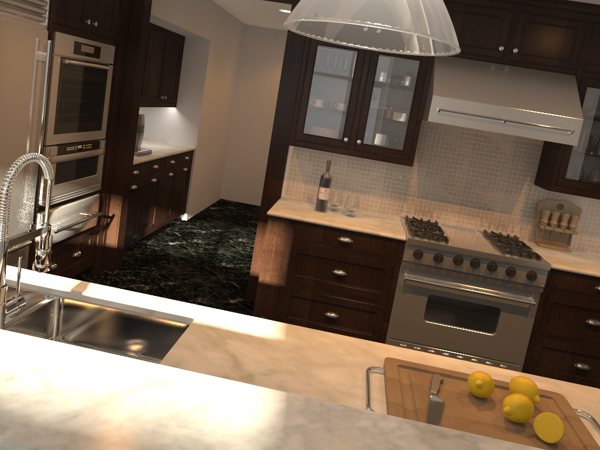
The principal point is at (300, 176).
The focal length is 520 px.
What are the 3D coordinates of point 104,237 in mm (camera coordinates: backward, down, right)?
(-4266, 502, -1616)

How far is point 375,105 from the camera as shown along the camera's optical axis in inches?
143

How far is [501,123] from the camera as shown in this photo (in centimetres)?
326

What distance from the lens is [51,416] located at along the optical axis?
873 millimetres

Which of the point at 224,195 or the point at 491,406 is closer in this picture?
the point at 491,406

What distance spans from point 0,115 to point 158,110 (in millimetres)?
3422

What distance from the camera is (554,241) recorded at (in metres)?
3.83

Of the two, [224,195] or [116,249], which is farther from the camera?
[224,195]

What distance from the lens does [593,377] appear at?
340 centimetres

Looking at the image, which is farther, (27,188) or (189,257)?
(189,257)

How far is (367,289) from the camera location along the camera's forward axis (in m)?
3.49

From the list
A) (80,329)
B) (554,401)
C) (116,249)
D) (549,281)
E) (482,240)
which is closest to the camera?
(554,401)

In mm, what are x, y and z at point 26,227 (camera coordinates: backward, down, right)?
(-3202, 319, -1692)

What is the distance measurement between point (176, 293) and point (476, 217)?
2427 mm

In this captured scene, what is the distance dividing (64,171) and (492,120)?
282cm

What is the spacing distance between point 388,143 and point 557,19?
1.36m

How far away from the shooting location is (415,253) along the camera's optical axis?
3.34m

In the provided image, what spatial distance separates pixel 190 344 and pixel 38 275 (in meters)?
0.70

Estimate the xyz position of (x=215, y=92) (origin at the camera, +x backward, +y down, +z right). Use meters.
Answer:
(-6.56, -1.06, -1.07)

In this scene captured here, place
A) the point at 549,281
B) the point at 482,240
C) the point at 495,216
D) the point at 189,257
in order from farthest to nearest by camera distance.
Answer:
the point at 189,257
the point at 495,216
the point at 482,240
the point at 549,281

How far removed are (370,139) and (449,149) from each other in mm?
669

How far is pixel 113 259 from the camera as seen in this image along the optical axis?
14.2 ft

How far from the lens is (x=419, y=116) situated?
360 cm
